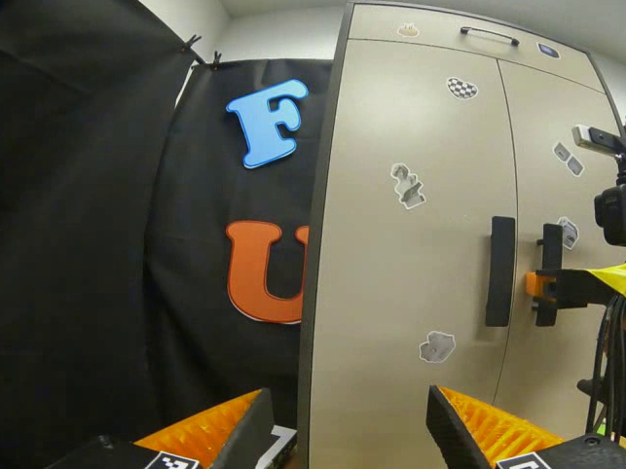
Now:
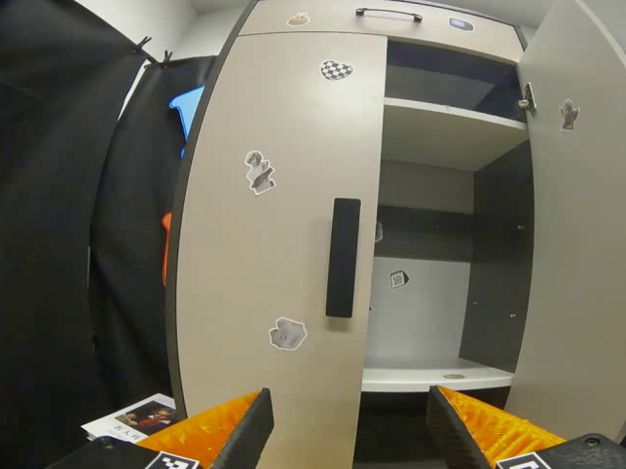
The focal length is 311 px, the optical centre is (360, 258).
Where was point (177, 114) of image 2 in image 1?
[237, 119]
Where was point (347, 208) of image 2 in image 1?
[504, 226]
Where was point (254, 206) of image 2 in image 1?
[405, 221]
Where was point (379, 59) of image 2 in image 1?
[496, 82]
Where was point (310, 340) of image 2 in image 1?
[458, 351]
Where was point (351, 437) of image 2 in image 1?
hidden
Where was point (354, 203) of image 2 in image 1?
[511, 222]
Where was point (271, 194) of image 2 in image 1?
[421, 208]
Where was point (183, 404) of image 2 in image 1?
[308, 429]
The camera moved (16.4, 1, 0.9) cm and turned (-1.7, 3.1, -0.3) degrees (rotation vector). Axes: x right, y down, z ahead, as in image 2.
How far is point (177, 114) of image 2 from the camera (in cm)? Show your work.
In image 1: (237, 119)
Lens distortion: too large to triangulate
Estimated depth ≈ 78.1 cm
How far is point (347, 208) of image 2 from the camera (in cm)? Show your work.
In image 1: (504, 226)
Lens distortion: too large to triangulate
Estimated depth ≈ 33.4 cm
